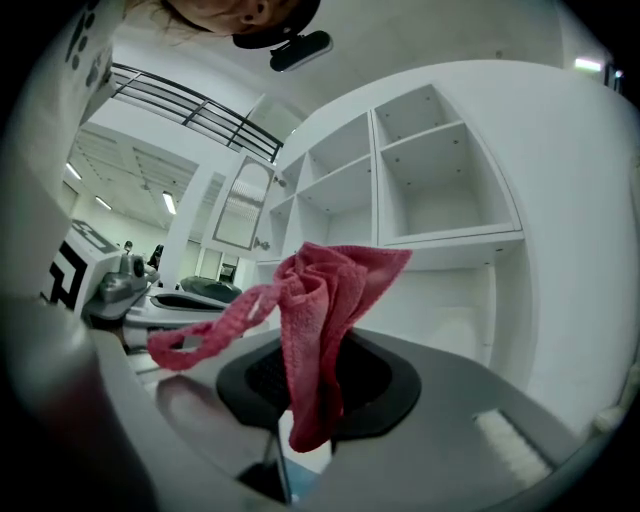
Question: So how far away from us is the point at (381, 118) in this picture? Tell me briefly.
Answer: From where the picture was taken, the point at (381, 118) is about 48.9 centimetres away.

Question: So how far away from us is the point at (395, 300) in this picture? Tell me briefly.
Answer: From where the picture was taken, the point at (395, 300) is about 47.5 centimetres away.

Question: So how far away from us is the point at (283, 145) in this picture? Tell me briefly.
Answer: From where the picture was taken, the point at (283, 145) is about 240.0 centimetres away.

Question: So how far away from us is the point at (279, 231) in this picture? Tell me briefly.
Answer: From where the picture was taken, the point at (279, 231) is about 89.1 centimetres away.

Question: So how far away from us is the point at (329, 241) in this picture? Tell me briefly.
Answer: From where the picture was taken, the point at (329, 241) is about 76.8 centimetres away.

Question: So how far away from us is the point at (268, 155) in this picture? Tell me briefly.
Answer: From where the picture was taken, the point at (268, 155) is about 229.8 centimetres away.

